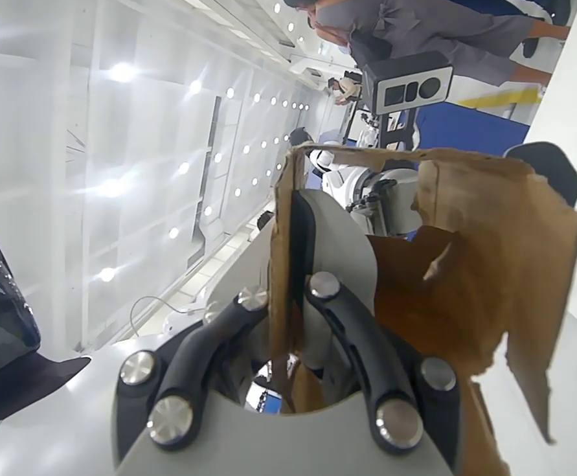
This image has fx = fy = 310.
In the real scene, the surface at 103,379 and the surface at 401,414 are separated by 38.0 centimeters, point to point.
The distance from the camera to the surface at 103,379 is 34.3 centimeters.
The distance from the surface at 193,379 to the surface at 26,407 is 38.7 centimeters.
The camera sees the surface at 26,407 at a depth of 31.8 centimeters.
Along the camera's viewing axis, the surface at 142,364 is 7.4 centimeters out.
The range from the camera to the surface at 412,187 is 23.3 centimeters.
